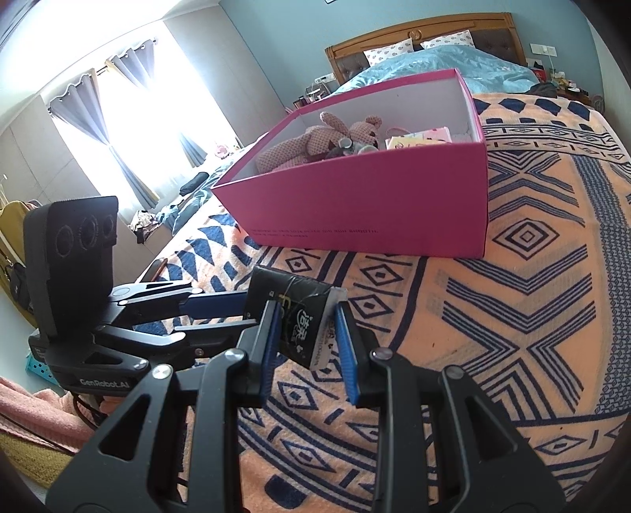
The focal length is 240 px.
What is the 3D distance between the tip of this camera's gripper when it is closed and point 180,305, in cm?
9.3

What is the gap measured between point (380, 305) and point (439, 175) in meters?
0.111

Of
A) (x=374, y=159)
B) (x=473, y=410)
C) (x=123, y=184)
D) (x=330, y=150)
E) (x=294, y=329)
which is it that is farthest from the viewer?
(x=123, y=184)

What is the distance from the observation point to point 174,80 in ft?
5.913

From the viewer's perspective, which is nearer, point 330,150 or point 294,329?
point 294,329

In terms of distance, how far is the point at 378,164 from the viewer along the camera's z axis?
148 millimetres

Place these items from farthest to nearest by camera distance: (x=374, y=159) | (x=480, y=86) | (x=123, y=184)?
(x=123, y=184) > (x=480, y=86) > (x=374, y=159)

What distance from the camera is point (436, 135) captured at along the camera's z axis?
20.2cm

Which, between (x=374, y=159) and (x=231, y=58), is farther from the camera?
(x=231, y=58)

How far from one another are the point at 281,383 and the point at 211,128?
269.2 centimetres

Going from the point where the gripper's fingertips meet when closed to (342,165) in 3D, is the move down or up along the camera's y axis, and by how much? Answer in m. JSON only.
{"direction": "up", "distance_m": 0.094}

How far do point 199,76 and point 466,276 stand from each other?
2.688 metres

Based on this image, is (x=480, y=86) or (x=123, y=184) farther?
(x=123, y=184)

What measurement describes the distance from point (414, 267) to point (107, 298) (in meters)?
0.256

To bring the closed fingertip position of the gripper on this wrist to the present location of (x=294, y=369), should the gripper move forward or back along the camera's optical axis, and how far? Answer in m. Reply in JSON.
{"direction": "forward", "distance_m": 0.052}

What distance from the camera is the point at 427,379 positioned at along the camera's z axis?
6.5 cm

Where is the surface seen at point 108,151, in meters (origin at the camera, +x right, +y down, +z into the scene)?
(-1.835, -0.896, 1.566)

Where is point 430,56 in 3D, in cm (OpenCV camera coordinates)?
(78.1, -119.7, 100.9)

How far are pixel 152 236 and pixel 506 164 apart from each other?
2.251 meters

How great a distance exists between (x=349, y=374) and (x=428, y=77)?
35.5 centimetres

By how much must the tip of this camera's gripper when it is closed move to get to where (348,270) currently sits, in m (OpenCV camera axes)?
(0.040, -0.015, 0.100)

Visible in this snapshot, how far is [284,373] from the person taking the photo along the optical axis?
18.2 centimetres

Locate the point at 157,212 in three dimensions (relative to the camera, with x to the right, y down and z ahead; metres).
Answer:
(-1.457, -0.346, 2.061)

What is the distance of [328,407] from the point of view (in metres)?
0.145

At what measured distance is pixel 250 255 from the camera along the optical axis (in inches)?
12.90

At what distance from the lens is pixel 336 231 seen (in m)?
0.229

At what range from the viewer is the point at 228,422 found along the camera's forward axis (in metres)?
0.049
